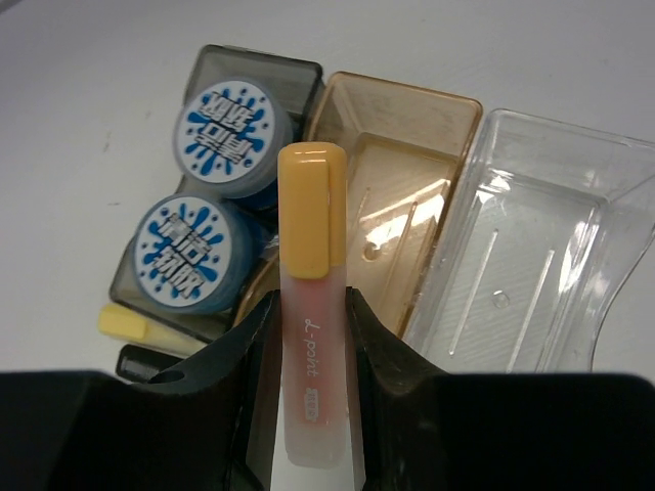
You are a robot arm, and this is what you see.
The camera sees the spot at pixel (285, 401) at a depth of 14.6 cm.
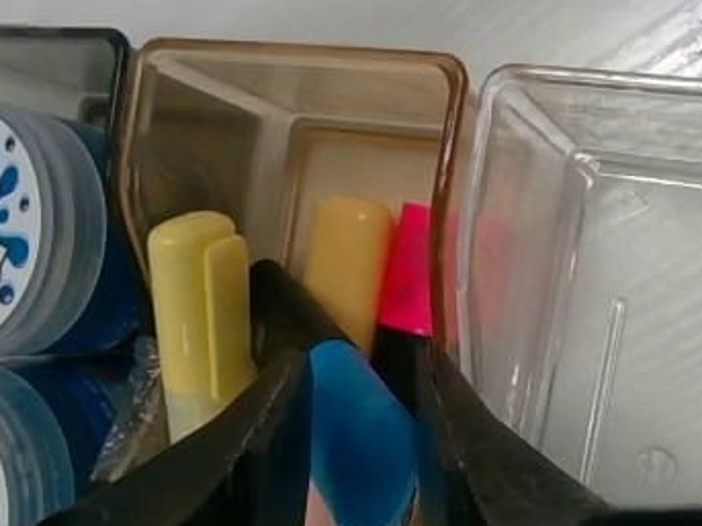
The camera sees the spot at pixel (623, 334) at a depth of 19.8 cm.
